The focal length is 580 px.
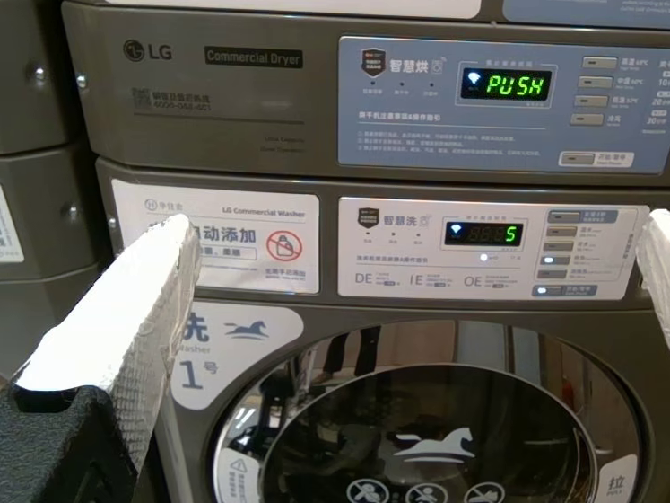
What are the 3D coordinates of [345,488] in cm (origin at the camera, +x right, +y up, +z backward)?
(1.4, -29.2, -72.2)

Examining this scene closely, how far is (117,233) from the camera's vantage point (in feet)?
1.873

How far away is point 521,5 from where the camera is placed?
1.373 feet

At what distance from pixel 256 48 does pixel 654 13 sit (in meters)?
0.299

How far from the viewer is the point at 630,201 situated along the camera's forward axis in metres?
0.497

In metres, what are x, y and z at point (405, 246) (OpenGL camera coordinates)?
(0.065, 0.005, -0.528)

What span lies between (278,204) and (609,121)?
285 mm

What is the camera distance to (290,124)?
0.479 m

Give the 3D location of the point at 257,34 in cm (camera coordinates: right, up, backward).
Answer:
(-5.8, 16.3, -44.5)

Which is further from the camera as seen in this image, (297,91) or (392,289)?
(392,289)

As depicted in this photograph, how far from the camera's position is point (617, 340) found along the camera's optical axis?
1.912ft

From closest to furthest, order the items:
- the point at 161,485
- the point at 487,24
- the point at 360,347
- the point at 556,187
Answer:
1. the point at 487,24
2. the point at 556,187
3. the point at 360,347
4. the point at 161,485

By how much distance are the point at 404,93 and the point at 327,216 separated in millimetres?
127

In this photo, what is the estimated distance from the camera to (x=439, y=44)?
0.435 m

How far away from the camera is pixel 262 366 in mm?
621

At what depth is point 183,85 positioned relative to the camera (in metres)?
0.472

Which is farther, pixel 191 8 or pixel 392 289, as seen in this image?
pixel 392 289

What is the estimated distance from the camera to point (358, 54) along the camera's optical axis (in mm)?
444

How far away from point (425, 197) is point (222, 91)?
0.188m

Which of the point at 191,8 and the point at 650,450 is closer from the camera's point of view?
the point at 191,8

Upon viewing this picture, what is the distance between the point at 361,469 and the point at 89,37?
54.0 centimetres

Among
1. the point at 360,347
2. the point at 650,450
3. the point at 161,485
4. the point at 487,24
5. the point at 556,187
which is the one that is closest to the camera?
the point at 487,24

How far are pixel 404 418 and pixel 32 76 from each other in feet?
1.644
